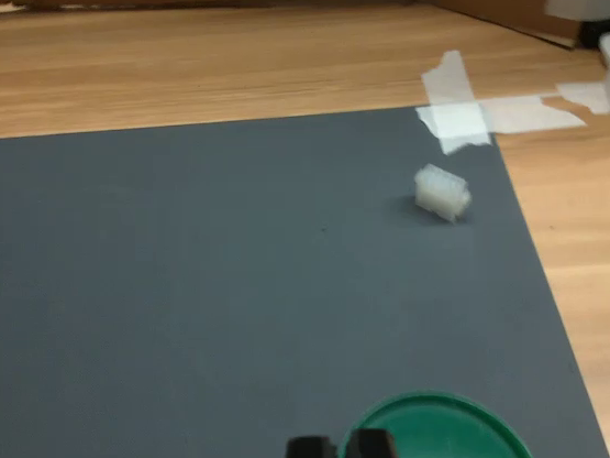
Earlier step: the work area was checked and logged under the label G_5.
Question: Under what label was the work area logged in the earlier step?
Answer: G_5

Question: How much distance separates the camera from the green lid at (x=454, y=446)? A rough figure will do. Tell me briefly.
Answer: About 29 centimeters.

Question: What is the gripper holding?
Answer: Nothing that can be seen

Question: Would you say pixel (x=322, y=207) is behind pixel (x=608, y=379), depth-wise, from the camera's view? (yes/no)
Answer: yes

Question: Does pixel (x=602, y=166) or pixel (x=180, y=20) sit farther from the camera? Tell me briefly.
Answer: Pixel (x=180, y=20) is further away.

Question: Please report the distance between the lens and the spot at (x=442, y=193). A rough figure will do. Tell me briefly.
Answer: The camera is 36 centimeters from the spot at (x=442, y=193).

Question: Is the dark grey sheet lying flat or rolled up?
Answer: Lying flat

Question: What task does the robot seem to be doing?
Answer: It seems to be getting ready to pick up the small white block, perhaps to put it in the green round object.

